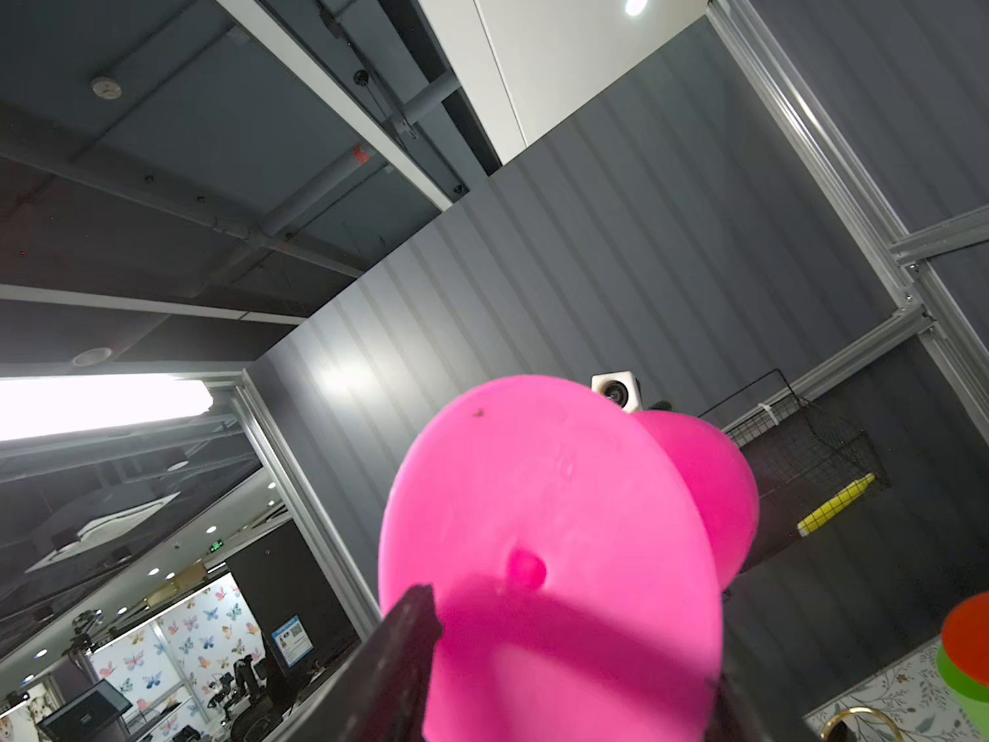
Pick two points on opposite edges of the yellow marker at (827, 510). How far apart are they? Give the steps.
True size: about 11.8 cm
Endpoints: (799, 532), (874, 475)
Apparent size = sqrt((874 - 799)^2 + (532 - 475)^2) = 94 px
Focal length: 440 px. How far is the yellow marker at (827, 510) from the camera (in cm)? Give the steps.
Depth = focal length * true size / apparent size = 440 * 11.8 / 94 = 55.2 cm
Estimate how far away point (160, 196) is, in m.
2.58
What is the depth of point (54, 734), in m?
2.15
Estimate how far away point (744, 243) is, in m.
0.72
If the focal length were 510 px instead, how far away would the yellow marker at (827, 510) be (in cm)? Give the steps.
Depth = focal length * true size / apparent size = 510 * 11.8 / 94 = 64.0 cm
